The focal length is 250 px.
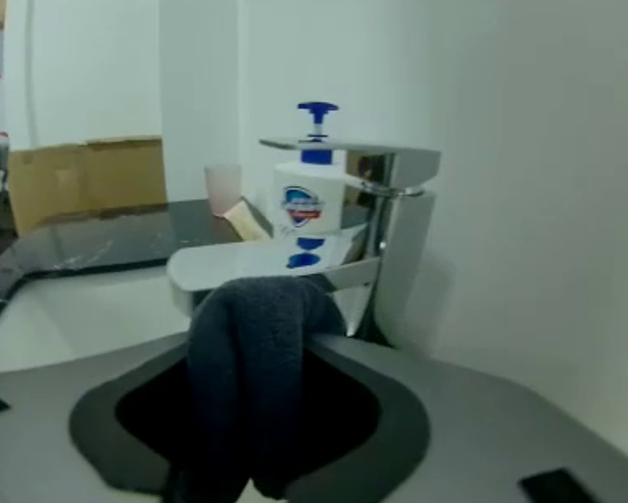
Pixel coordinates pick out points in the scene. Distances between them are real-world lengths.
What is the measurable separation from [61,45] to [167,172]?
0.73m

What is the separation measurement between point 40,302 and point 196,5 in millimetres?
703

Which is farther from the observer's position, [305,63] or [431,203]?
[305,63]

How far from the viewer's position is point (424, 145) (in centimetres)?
19.9

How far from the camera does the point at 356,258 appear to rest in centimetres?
15.1

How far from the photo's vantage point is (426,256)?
0.737 ft

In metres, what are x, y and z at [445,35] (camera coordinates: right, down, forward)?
(0.112, -0.155, 0.146)

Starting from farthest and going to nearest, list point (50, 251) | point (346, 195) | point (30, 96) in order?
point (30, 96)
point (50, 251)
point (346, 195)

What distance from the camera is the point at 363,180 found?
0.14 m

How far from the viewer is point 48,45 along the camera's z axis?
1.206 ft

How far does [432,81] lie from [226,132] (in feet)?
1.76

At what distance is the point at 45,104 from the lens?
46.3 centimetres

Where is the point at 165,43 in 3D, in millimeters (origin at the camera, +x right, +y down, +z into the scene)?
(-326, -489, 391)

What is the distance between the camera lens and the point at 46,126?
0.50m

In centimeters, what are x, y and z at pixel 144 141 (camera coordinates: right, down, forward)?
(-61.2, -40.0, 71.4)

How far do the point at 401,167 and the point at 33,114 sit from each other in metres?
1.18

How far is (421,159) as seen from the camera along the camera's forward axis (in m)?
0.13

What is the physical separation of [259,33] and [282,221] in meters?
0.43

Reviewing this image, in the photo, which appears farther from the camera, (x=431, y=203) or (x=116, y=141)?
(x=116, y=141)

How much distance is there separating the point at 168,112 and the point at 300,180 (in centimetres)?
49.7

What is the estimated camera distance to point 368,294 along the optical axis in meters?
0.16

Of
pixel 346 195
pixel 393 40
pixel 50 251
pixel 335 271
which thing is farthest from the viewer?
pixel 50 251

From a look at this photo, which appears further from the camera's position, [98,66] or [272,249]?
[98,66]
